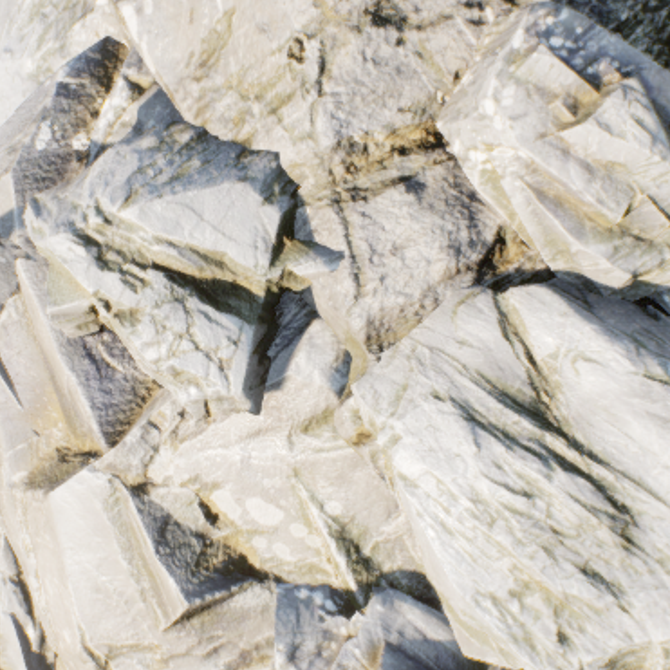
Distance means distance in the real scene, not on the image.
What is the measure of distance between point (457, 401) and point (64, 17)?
51.5 feet

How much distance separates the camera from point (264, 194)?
1049cm

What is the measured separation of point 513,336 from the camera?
989cm

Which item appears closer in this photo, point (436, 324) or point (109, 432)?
point (436, 324)

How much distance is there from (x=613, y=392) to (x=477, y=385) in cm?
186

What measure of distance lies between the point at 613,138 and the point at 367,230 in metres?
3.73

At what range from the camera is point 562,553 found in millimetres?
9076

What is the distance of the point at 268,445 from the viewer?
11.5 m

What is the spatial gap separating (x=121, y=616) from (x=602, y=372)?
36.8 ft

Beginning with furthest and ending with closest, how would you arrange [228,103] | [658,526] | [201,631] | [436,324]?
[201,631] → [228,103] → [436,324] → [658,526]

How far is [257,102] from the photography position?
35.5ft

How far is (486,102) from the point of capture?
8669 mm

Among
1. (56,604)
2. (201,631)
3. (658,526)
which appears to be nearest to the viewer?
(658,526)

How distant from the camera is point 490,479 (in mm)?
9385

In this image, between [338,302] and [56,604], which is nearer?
[338,302]

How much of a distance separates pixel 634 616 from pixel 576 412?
293 centimetres

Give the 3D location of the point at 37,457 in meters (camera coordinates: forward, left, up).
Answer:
(13.28, 7.42, -3.06)

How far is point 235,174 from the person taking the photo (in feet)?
34.6

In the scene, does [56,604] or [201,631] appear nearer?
[201,631]

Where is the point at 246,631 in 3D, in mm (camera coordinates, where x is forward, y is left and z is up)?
(12046, 1945, -6402)

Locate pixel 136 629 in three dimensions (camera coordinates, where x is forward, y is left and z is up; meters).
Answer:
(12.57, 4.62, -6.84)

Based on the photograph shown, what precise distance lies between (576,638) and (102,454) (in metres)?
9.64

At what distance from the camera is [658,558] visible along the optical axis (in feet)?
28.8
